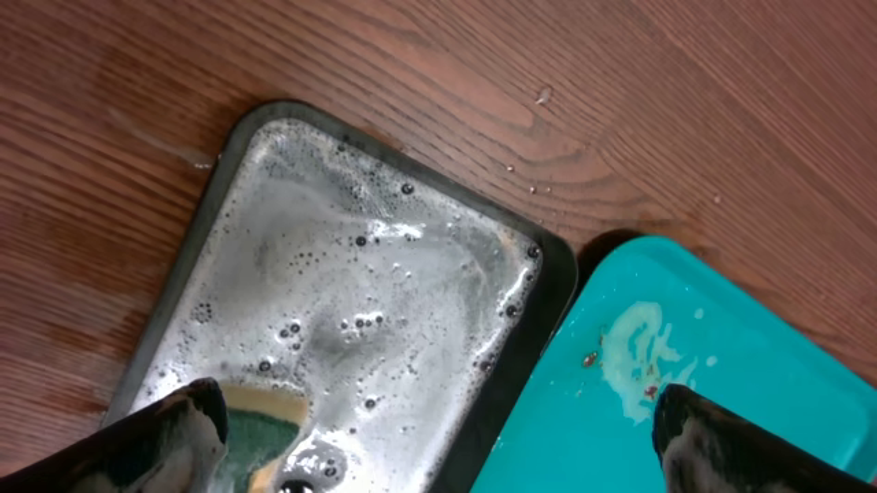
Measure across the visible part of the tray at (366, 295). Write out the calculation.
True size ≈ 19.6 cm
Edges: (179, 252), (514, 399)
Apparent size = √((514 - 179)² + (399 - 252)²) = 366 px
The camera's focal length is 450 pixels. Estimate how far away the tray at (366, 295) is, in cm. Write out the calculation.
Distance = focal length · true size / apparent size = 450 · 19.6 / 366 = 24.1 cm
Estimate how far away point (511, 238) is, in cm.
26.0
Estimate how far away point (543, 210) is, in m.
0.277
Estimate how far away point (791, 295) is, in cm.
36.0
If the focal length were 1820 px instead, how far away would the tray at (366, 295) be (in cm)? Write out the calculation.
Distance = focal length · true size / apparent size = 1820 · 19.6 / 366 = 97.5 cm
